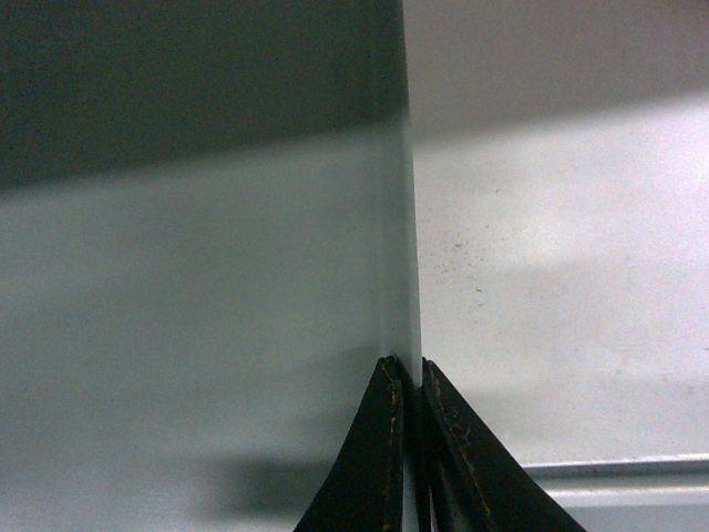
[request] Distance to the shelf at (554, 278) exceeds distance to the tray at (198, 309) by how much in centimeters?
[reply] Close to 4.1cm.
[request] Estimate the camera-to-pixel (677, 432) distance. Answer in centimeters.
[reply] Its depth is about 15.0cm.
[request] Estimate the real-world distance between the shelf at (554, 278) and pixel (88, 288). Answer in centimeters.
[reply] 15.0cm or so.
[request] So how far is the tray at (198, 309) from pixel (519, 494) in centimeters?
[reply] I'd say 8.9cm.
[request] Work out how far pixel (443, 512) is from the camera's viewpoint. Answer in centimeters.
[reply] That's 7.6cm.
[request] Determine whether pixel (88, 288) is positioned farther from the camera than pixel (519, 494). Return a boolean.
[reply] True
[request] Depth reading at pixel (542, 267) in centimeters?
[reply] About 16.1cm.
